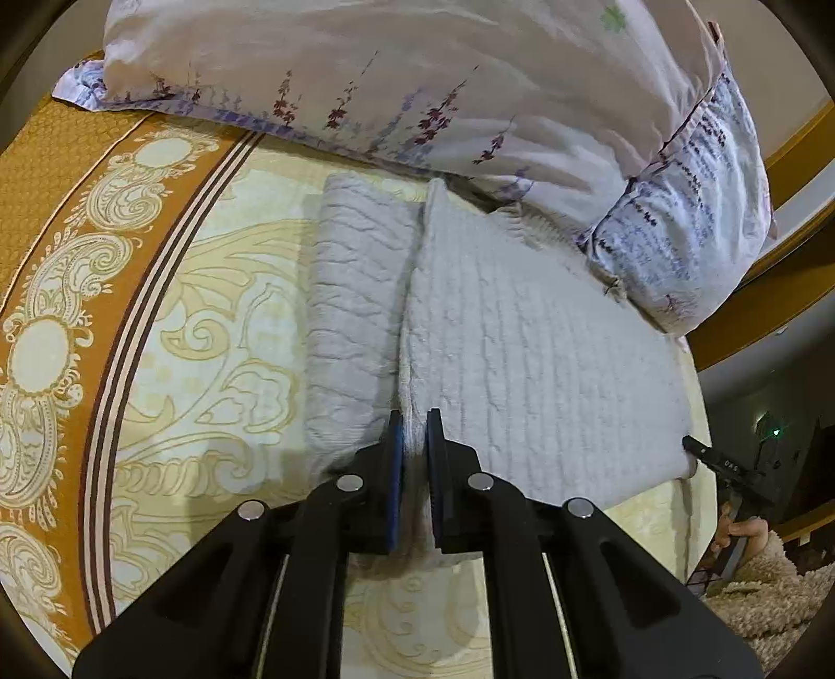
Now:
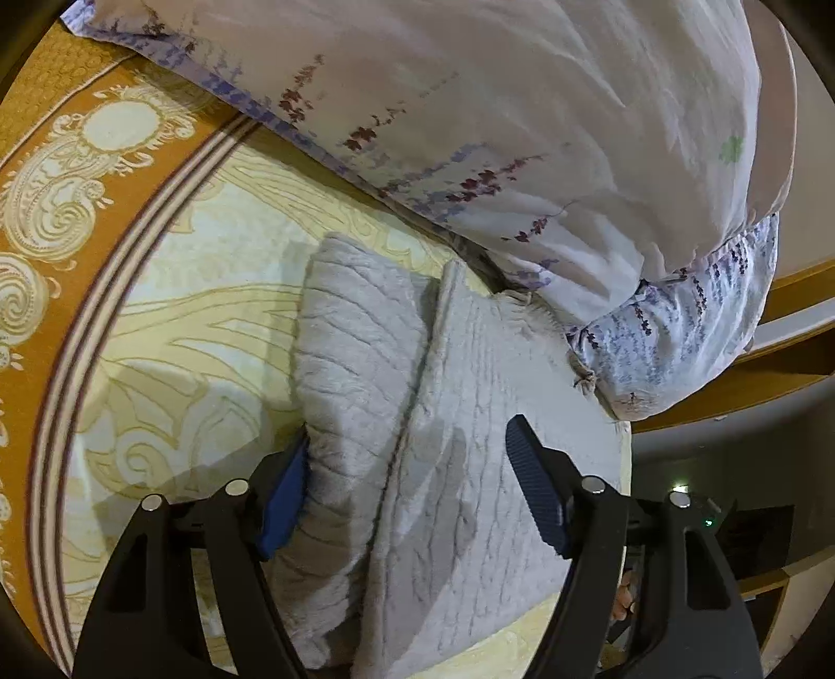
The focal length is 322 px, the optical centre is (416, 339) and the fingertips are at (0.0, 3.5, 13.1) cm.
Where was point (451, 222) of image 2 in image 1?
[427, 160]
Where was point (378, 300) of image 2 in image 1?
[368, 204]
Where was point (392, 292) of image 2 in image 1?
[379, 200]
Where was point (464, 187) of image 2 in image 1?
[422, 128]
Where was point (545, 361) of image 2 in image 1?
[561, 269]
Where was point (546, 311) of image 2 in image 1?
[541, 218]
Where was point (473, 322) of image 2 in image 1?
[464, 223]
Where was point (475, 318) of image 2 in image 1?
[466, 220]
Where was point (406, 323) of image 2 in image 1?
[398, 221]
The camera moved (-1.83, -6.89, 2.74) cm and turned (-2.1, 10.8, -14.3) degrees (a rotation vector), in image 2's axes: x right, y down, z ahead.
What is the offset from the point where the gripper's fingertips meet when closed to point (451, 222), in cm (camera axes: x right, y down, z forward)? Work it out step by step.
Match in image 1: (427, 160)
Lens distortion: too large to triangulate
Depth ≈ 18.0 cm
Right of the camera ≈ 2.1 cm
Down from the camera ≈ -6.9 cm
From the fingertips = (right, down, depth) − fingertips = (2.1, -6.9, 18.0) − (0.0, 3.5, 13.1) = (2.1, -10.4, 4.9) cm
Between the fingers? no
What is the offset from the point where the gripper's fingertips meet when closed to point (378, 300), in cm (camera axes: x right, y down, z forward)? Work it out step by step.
Match in image 1: (368, 204)
Lens distortion: too large to triangulate
Depth ≈ 12.4 cm
Right of the camera = (x − centre x) × depth / focal length = (378 − 416) × 12.4 / 322 = -1.5 cm
Down from the camera = (y − centre y) × depth / focal length = (300 − 339) × 12.4 / 322 = -1.5 cm
From the fingertips = (right, down, depth) − fingertips = (-1.5, -1.5, 12.4) − (0.0, 3.5, 13.1) = (-1.5, -5.0, -0.7) cm
Between the fingers? no
